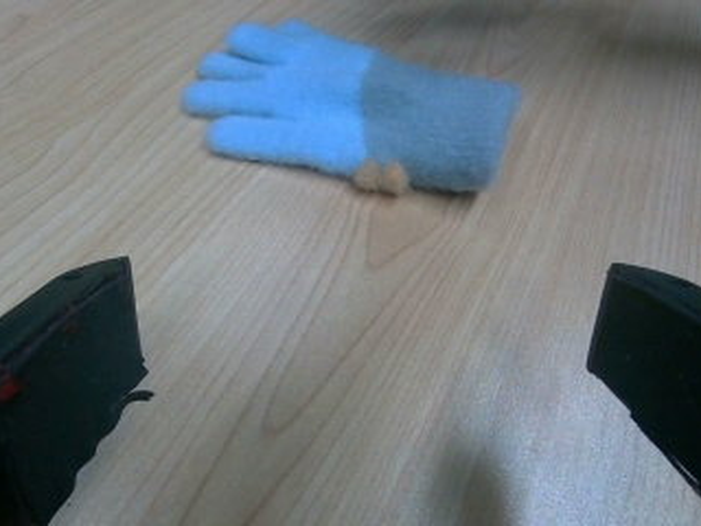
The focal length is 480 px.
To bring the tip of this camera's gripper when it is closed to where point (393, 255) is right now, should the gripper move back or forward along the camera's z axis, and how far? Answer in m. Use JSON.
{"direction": "forward", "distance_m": 0.039}

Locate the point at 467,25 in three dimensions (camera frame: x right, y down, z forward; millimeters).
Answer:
(61, -125, 253)

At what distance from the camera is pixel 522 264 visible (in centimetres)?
15.5

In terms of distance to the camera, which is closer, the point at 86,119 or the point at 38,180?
the point at 38,180

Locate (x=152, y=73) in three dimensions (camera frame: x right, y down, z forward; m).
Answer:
(-0.089, -0.085, 0.207)

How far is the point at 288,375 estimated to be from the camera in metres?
0.125

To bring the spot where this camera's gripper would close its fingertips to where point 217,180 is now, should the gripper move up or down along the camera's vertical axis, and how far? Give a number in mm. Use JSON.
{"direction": "up", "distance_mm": 37}

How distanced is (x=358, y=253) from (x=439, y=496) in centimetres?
7.3

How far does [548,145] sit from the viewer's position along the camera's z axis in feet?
0.640

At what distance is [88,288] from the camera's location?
72 millimetres

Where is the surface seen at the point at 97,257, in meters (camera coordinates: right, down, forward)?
(-0.079, -0.002, 0.143)

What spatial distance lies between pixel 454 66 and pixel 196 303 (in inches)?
6.57

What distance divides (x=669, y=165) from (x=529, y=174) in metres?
0.059

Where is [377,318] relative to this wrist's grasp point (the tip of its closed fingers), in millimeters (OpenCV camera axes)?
(6, 8, 24)

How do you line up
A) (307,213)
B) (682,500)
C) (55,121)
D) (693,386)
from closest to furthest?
(693,386) < (682,500) < (307,213) < (55,121)

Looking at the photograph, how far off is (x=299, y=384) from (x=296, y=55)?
14.1cm

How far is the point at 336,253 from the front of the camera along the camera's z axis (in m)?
0.152

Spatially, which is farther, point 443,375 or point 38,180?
point 38,180

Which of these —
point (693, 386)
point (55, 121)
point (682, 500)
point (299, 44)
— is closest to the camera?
point (693, 386)

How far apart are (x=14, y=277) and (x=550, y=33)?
26.7 centimetres

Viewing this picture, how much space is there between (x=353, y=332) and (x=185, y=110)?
4.78 inches

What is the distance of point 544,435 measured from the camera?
0.398 ft

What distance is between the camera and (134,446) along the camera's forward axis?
0.362 ft

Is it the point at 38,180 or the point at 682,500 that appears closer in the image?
the point at 682,500

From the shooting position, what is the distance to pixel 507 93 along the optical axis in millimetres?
180

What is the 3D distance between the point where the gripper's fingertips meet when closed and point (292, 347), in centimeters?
2.9

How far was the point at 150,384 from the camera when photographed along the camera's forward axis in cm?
12.0
